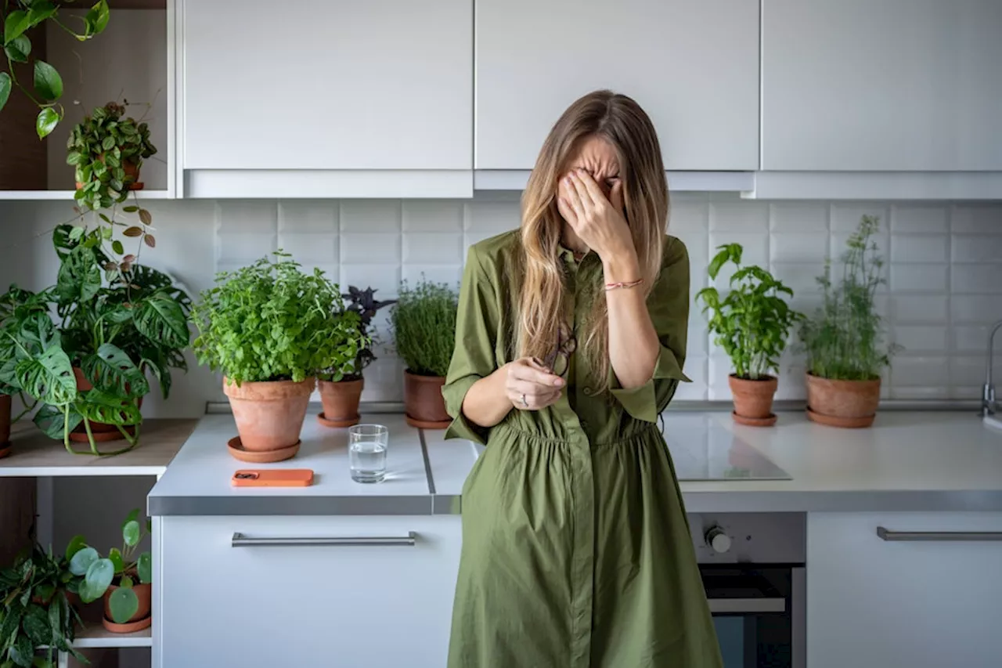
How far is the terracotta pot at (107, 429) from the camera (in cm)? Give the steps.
Edges: (78, 367), (78, 442)
Actual span ≈ 17.0 cm
Apparent span = 442 − 367 = 75 px
Focal length ≈ 940 px
Distance = focal length × actual span / apparent span = 940 × 17.0 / 75 = 213.1 cm
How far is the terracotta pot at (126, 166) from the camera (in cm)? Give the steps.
Edges: (75, 182), (144, 184)
Actual span ≈ 14.9 cm
Apparent span = √((144 − 75)² + (184 − 182)²) = 69 px
Distance = focal length × actual span / apparent span = 940 × 14.9 / 69 = 203.0 cm
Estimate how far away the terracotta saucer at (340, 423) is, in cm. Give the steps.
Edges: (317, 419), (359, 422)
Actual span ≈ 10.0 cm
Apparent span = √((359 − 317)² + (422 − 419)²) = 42 px
Distance = focal length × actual span / apparent span = 940 × 10.0 / 42 = 223.8 cm
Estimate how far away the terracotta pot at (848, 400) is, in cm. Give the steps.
Edges: (807, 400), (879, 400)
Actual span ≈ 17.1 cm
Apparent span = 879 − 807 = 72 px
Distance = focal length × actual span / apparent span = 940 × 17.1 / 72 = 223.3 cm
